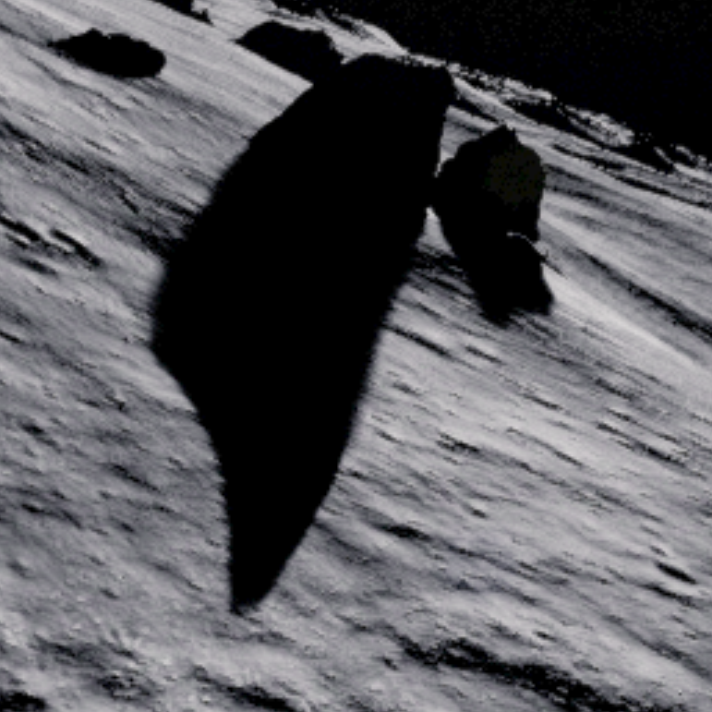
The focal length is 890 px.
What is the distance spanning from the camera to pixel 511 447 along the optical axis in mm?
18857

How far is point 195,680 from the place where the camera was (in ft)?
32.8

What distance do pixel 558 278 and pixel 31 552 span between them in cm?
4072

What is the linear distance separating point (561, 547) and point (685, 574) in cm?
278

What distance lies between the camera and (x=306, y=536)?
13117 mm

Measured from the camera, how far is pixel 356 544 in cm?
1339

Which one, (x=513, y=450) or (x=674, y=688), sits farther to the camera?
(x=513, y=450)

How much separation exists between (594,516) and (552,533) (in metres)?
1.65

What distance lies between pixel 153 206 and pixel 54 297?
767 cm

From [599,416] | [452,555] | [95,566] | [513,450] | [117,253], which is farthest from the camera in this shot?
[599,416]

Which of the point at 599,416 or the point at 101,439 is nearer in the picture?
the point at 101,439

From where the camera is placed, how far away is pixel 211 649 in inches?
414

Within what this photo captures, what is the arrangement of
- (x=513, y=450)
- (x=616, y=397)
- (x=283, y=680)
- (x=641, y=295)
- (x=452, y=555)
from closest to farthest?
(x=283, y=680)
(x=452, y=555)
(x=513, y=450)
(x=616, y=397)
(x=641, y=295)

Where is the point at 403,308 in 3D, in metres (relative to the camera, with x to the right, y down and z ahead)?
(1.52, -1.33, 25.55)

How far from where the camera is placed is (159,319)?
712 inches

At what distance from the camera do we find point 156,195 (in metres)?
25.0

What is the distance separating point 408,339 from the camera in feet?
76.0

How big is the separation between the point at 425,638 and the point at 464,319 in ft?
52.9

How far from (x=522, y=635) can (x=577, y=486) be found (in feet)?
20.0

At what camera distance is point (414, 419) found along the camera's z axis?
18.5 meters

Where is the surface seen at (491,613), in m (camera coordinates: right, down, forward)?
(2.08, 3.81, 12.96)

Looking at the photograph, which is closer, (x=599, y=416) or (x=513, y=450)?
(x=513, y=450)

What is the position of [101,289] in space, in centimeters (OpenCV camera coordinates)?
(-472, -128, 1817)
